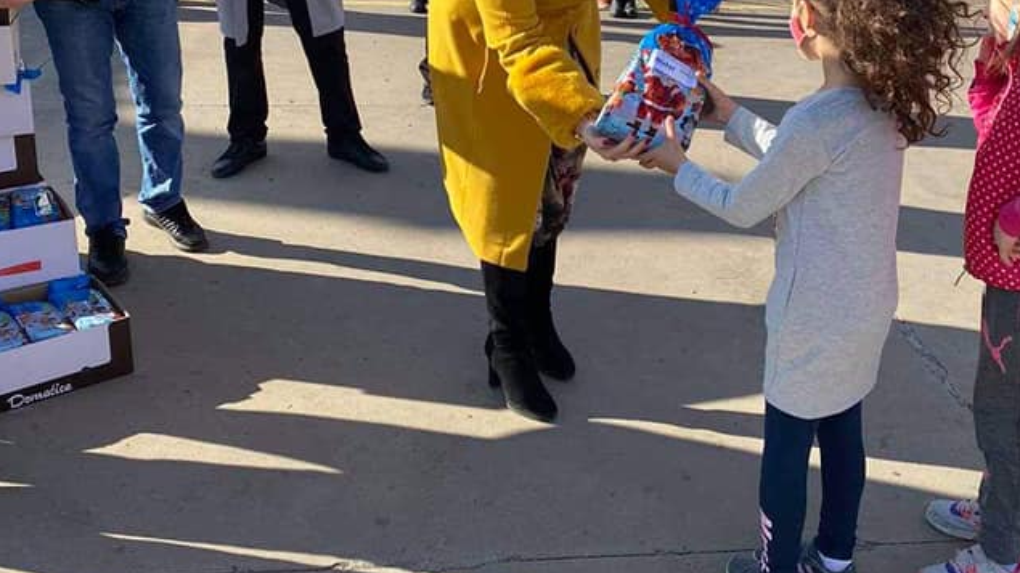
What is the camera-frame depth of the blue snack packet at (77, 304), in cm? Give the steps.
Opposite edges: (47, 286), (115, 316)
Real span across the view ~ 22.3 cm
Span in pixels = sqrt((115 - 47)**2 + (316 - 286)**2) = 74 px
Focal length ~ 1110 px
Distance = focal length * real span / span in pixels = 1110 * 22.3 / 74 = 334.5 cm
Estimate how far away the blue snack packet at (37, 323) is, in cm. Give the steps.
Opposite edges: (18, 326), (63, 313)
Real span across the view ~ 13.5 cm
Span in pixels = sqrt((63 - 18)**2 + (326 - 313)**2) = 47 px
Distance = focal length * real span / span in pixels = 1110 * 13.5 / 47 = 318.8 cm
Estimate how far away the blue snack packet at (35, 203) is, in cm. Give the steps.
Opposite edges: (10, 206), (60, 206)
Real span across the view ~ 15.4 cm
Span in pixels = 60 - 10 = 50 px
Distance = focal length * real span / span in pixels = 1110 * 15.4 / 50 = 341.9 cm
